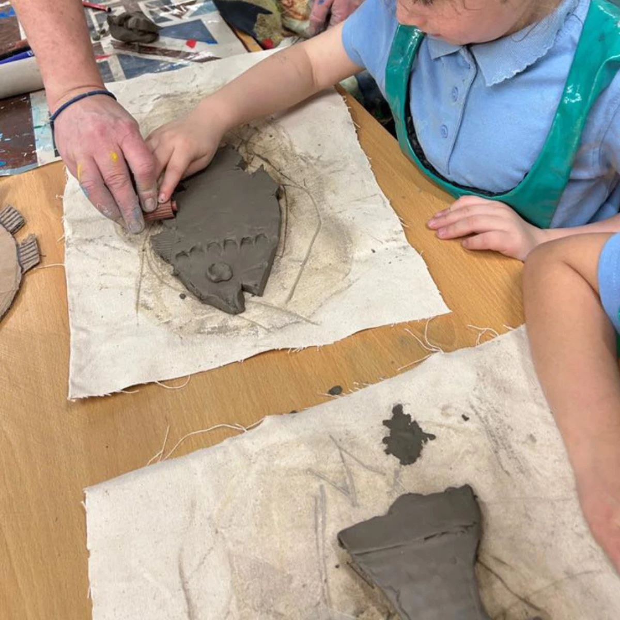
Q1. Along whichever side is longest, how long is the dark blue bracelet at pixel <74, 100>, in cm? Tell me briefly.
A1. Best guess, 7.1 cm.

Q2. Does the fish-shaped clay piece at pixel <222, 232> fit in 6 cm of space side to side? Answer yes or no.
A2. no

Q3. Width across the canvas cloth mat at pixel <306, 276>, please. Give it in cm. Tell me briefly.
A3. Around 36.4 cm, I'd say.

